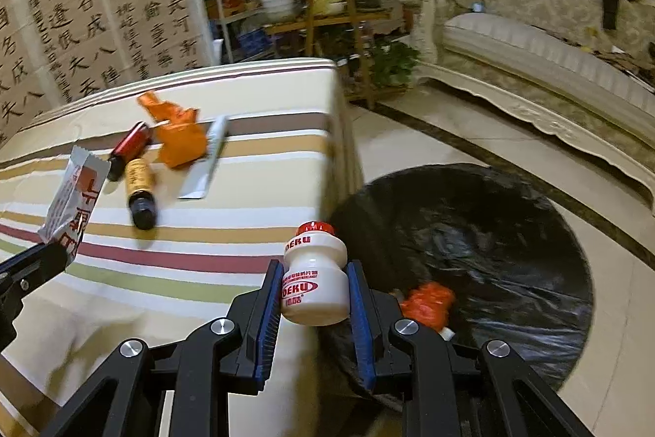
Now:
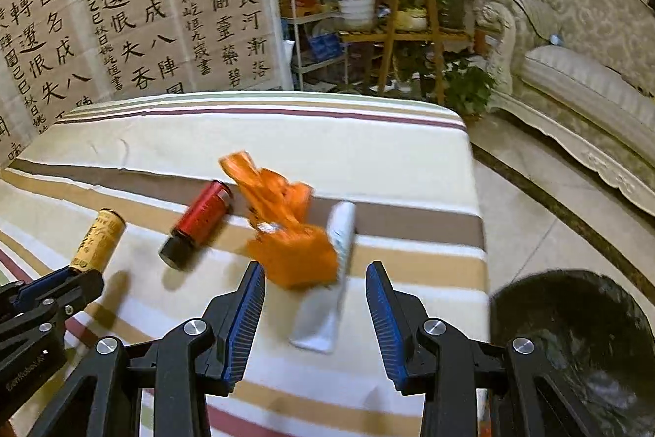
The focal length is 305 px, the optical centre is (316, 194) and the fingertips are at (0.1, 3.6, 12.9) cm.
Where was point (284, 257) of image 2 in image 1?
[170, 147]
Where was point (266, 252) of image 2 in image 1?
[166, 153]
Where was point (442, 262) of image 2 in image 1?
[287, 140]
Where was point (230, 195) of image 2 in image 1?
[148, 130]
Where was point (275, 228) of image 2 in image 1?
[162, 124]
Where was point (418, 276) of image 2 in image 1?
[267, 150]
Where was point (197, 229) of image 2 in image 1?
[127, 151]
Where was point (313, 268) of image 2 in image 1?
[190, 150]
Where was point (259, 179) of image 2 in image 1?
[160, 104]
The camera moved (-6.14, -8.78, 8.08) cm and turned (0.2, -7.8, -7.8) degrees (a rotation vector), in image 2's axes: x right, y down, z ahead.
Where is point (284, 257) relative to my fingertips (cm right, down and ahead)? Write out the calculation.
Match in image 1: (170, 147)
Lens distortion: too large to triangulate
Depth by eye ≈ 14.9 cm
Right of the camera = (x - centre x) × depth / focal length = (284 - 316) × 14.9 / 305 = -1.6 cm
Down from the camera = (y - centre y) × depth / focal length = (257 - 194) × 14.9 / 305 = 3.1 cm
From the fingertips = (right, down, depth) - fingertips = (-1.6, 3.1, 14.9) - (0.1, 3.6, 12.9) = (-1.7, -0.5, 2.0) cm
If I closed now, would that point be between the fingertips? no
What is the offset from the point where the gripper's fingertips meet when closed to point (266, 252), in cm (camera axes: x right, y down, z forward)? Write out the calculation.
Match in image 1: (166, 153)
Lens distortion: too large to triangulate
Depth by eye ≈ 15.3 cm
Right of the camera = (x - centre x) × depth / focal length = (266 - 316) × 15.3 / 305 = -2.5 cm
Down from the camera = (y - centre y) × depth / focal length = (252 - 194) × 15.3 / 305 = 2.9 cm
From the fingertips = (right, down, depth) - fingertips = (-2.5, 2.9, 15.3) - (0.1, 3.6, 12.9) = (-2.6, -0.7, 2.4) cm
If I closed now, would that point be between the fingertips? no
